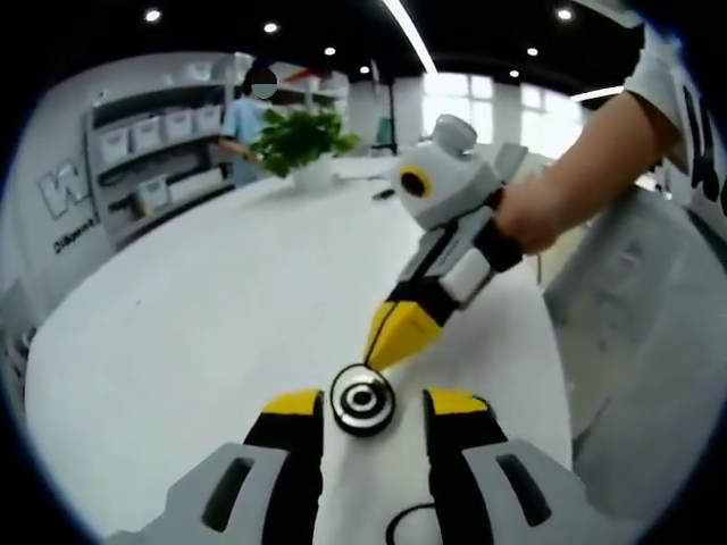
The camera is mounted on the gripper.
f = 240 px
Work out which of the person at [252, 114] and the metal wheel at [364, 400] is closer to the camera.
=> The metal wheel
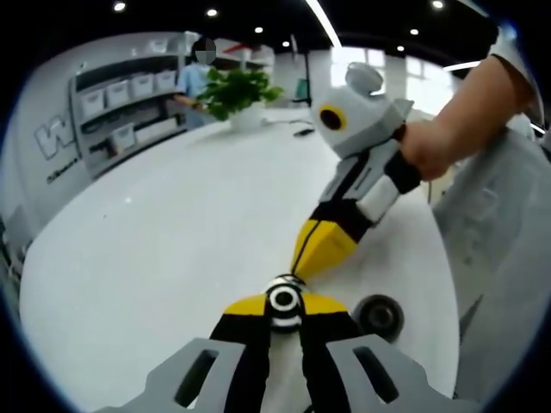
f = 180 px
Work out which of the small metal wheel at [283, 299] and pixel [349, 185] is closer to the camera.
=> The small metal wheel at [283, 299]
